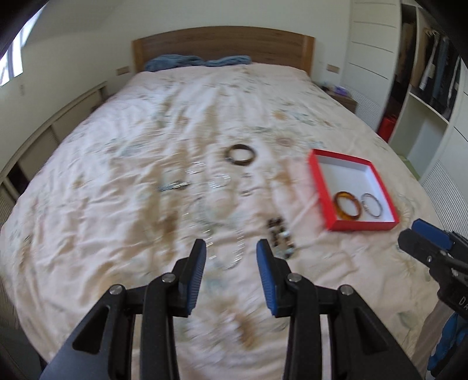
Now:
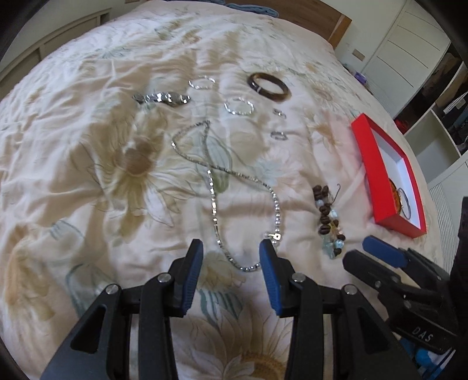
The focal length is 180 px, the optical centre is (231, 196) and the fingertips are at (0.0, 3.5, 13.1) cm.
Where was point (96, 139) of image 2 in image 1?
[144, 217]
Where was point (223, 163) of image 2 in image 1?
[213, 219]
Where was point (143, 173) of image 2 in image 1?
[172, 231]
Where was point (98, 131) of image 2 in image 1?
[144, 212]
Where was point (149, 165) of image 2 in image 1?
[174, 227]
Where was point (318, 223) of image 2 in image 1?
[271, 240]
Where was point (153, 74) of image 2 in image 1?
[163, 169]
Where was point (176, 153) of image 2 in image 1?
[187, 218]
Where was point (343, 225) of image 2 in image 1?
[295, 238]
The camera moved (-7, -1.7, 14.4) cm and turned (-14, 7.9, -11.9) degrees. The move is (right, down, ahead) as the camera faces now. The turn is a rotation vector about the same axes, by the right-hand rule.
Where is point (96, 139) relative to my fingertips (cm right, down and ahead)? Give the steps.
In image 1: (144, 217)
Lens distortion: too large to triangulate
Depth ≈ 12.4 cm
Right of the camera ≈ -12.4 cm
Down from the camera ≈ -5.2 cm
From the fingertips = (right, down, depth) − fingertips = (-12.4, -5.2, 12.4) − (0.0, 3.5, 13.1) = (-12.4, -8.7, -0.7) cm
Is that point where the fingertips would close? no
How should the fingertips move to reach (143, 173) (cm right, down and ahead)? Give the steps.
In image 1: (172, 231)
Lens distortion: small
Without the rotation = (172, 231) rotated by (14, -7.9, 11.9) degrees = (142, 171)
Parallax in y = 171 − 173 = -2 px, too small to triangulate
Depth ≈ 14.3 cm
Right of the camera ≈ -7.7 cm
Down from the camera ≈ -2.0 cm
From the fingertips = (right, down, depth) − fingertips = (-7.7, -2.0, 14.3) − (0.0, 3.5, 13.1) = (-7.7, -5.5, 1.2) cm
Is that point where the fingertips would close? no
